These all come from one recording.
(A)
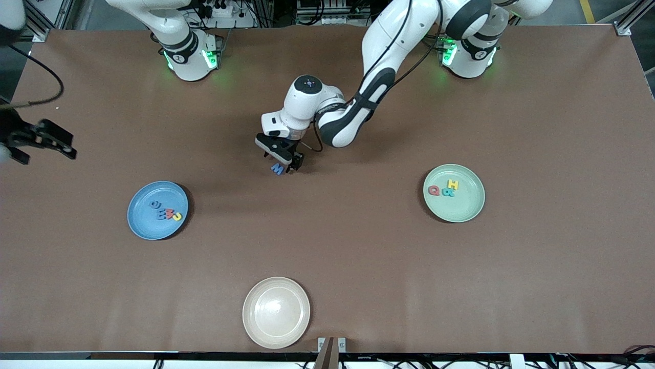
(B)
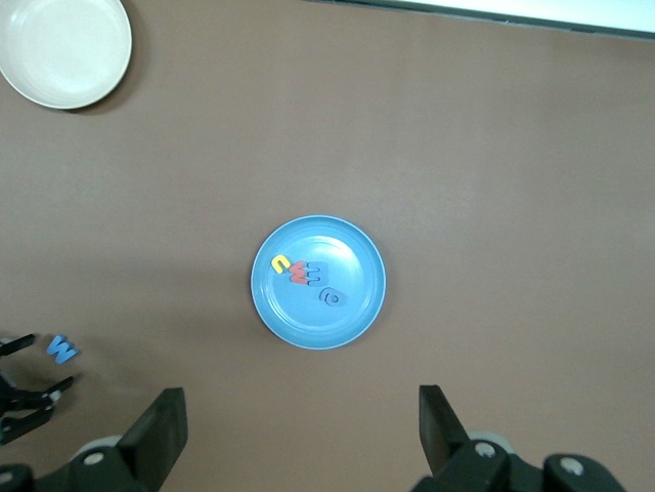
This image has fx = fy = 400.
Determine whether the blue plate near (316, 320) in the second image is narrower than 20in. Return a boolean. True
